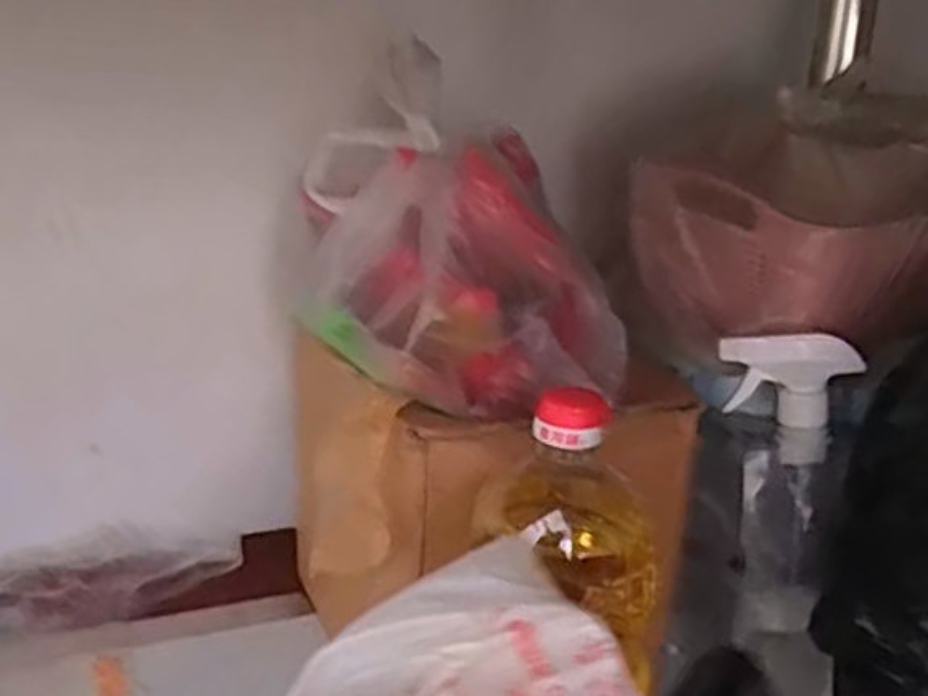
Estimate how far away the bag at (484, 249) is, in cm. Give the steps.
Opposite edges: (428, 46), (431, 406)
Real size: about 21.8 cm
Size in pixels = sqrt((431 - 428)^2 + (406 - 46)^2) = 360 px
Focal length: about 970 px
Distance from the camera = focal length * real size / size in pixels = 970 * 21.8 / 360 = 58.7 cm
